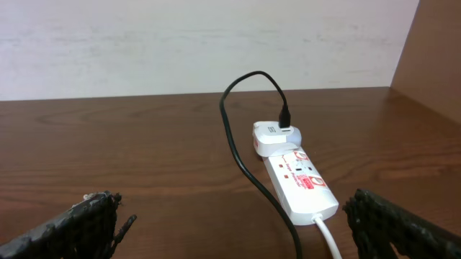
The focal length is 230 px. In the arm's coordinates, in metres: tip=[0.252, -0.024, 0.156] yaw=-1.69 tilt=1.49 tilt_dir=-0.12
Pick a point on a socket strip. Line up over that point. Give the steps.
Socket strip: at (299, 176)
Spot straight below the gripper: below the image
Offset right in the image ≈ 0.093 m
Offset up in the image ≈ 0.179 m
Image right, in the arm's axes = (cos(yaw), sin(yaw)) = (cos(-1.69), sin(-1.69)) = (-0.119, -0.993)
Image up, in the arm's axes = (-sin(yaw), cos(yaw)) = (0.993, -0.119)
Move = offset right × image right + offset up × image up = 0.093 × (-0.119, -0.993) + 0.179 × (0.993, -0.119) = (0.167, -0.114) m
New position = tip + move = (0.252, -0.024) + (0.167, -0.114) = (0.419, -0.138) m
Distance to move = √(0.167² + (-0.114)²) = 0.202 m
Lined up before the move (within 0.02 m)? 0.202 ≥ 0.02, so no
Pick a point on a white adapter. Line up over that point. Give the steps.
White adapter: at (277, 137)
Spot straight below the gripper: below the image
Offset right in the image ≈ 0.070 m
Offset up in the image ≈ 0.230 m
Image right, in the arm's axes = (cos(yaw), sin(yaw)) = (cos(-1.69), sin(-1.69)) = (-0.119, -0.993)
Image up, in the arm's axes = (-sin(yaw), cos(yaw)) = (0.993, -0.119)
Move = offset right × image right + offset up × image up = 0.070 × (-0.119, -0.993) + 0.230 × (0.993, -0.119) = (0.220, -0.097) m
New position = tip + move = (0.252, -0.024) + (0.220, -0.097) = (0.472, -0.121) m
Distance to move = √(0.220² + (-0.097)²) = 0.240 m
Lined up before the move (within 0.02 m)? 0.240 ≥ 0.02, so no
